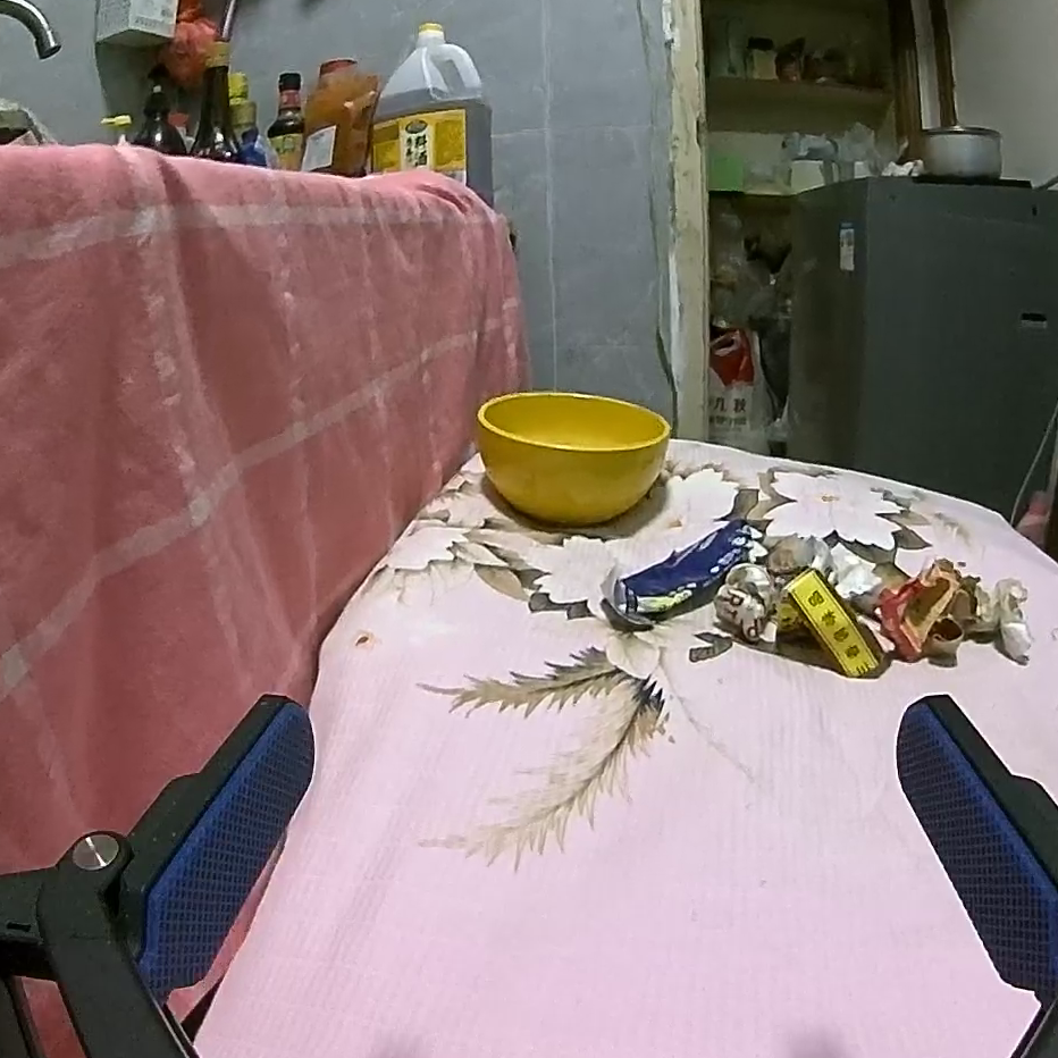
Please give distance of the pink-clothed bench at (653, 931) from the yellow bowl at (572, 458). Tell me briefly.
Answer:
My estimate is 297 mm.
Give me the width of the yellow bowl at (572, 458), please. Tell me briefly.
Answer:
Close to 125 mm.
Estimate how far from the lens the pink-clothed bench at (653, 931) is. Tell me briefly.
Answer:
The depth is 188 mm.
